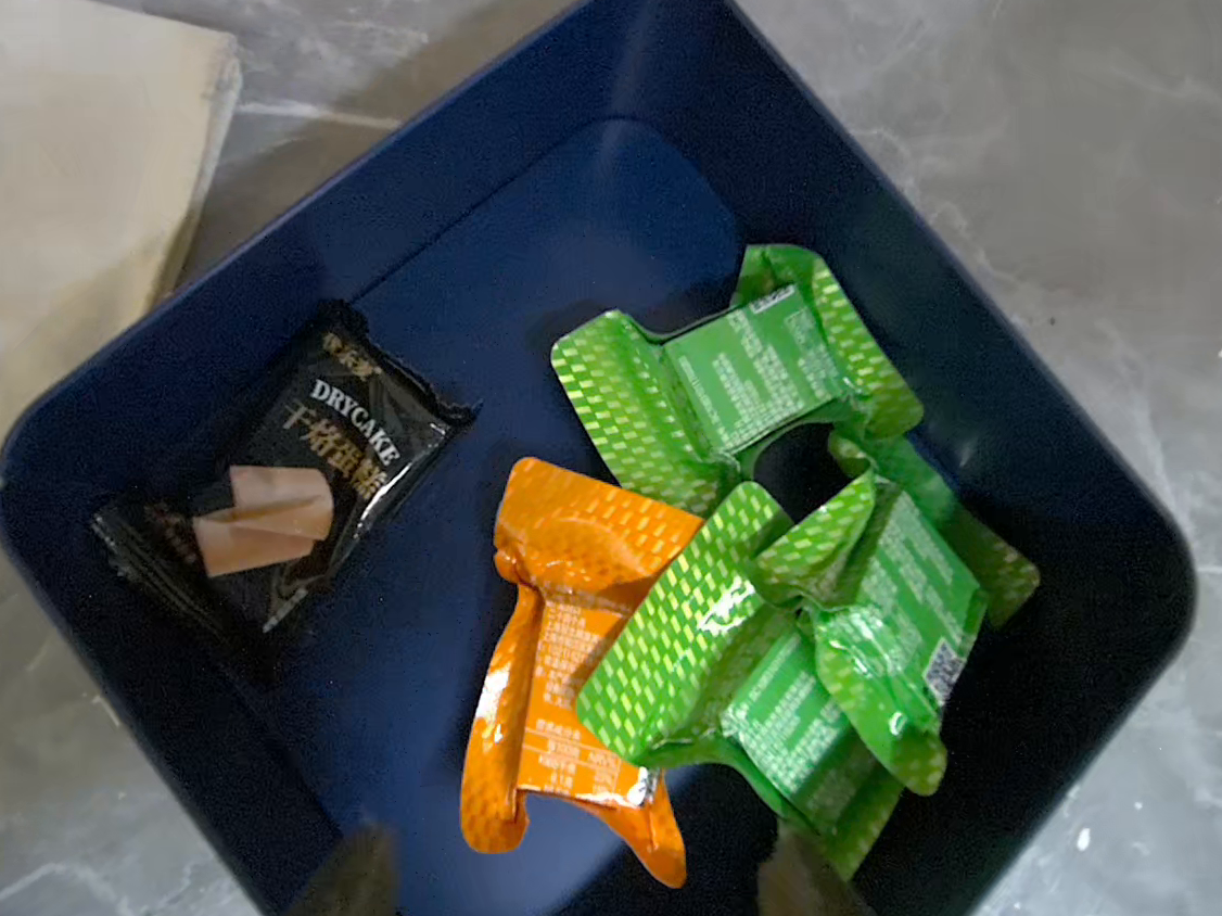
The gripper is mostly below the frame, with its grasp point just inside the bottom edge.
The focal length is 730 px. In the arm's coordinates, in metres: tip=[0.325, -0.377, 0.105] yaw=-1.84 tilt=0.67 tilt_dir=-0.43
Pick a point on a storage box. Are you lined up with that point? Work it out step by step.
Storage box: at (645, 42)
Spot straight below the gripper: (522, 757)
Gap right in the picture: about 0.028 m
Gap up in the picture: about 0.168 m
Picture right, in the arm's axes = (cos(yaw), sin(yaw)) = (cos(-1.84), sin(-1.84)) = (-0.266, -0.964)
Picture up, in the arm's axes = (-sin(yaw), cos(yaw)) = (0.964, -0.266)
Move = gap right * picture right + gap up * picture up = 0.028 * (-0.266, -0.964) + 0.168 * (0.964, -0.266) = (0.155, -0.072) m
Target = tip + move = (0.325, -0.377) + (0.155, -0.072) = (0.480, -0.449) m
Distance to move = sqrt(0.155^2 + (-0.072)^2) = 0.171 m
Lined up (within 0.02 m)? 0.171 >= 0.02, so no
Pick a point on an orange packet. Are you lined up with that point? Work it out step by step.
Orange packet: at (565, 620)
Spot straight below the gripper: (522, 757)
Gap right in the picture: about 0.009 m
Gap up in the picture: about 0.030 m
Picture right, in the arm's axes = (cos(yaw), sin(yaw)) = (cos(-1.84), sin(-1.84)) = (-0.266, -0.964)
Picture up, in the arm's axes = (-sin(yaw), cos(yaw)) = (0.964, -0.266)
Move = gap right * picture right + gap up * picture up = 0.009 * (-0.266, -0.964) + 0.030 * (0.964, -0.266) = (0.027, -0.017) m
Target = tip + move = (0.325, -0.377) + (0.027, -0.017) = (0.352, -0.394) m
Distance to move = sqrt(0.027^2 + (-0.017)^2) = 0.032 m
Lined up (within 0.02 m)? 0.032 >= 0.02, so no
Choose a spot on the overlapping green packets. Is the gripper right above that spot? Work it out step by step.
Overlapping green packets: at (758, 382)
Spot straight below the gripper: (522, 757)
Gap right in the picture: about 0.060 m
Gap up in the picture: about 0.087 m
Picture right, in the arm's axes = (cos(yaw), sin(yaw)) = (cos(-1.84), sin(-1.84)) = (-0.266, -0.964)
Picture up, in the arm's axes = (-sin(yaw), cos(yaw)) = (0.964, -0.266)
Move = gap right * picture right + gap up * picture up = 0.060 * (-0.266, -0.964) + 0.087 * (0.964, -0.266) = (0.068, -0.081) m
Target = tip + move = (0.325, -0.377) + (0.068, -0.081) = (0.393, -0.458) m
Distance to move = sqrt(0.068^2 + (-0.081)^2) = 0.106 m
Lined up (within 0.02 m)? 0.106 >= 0.02, so no
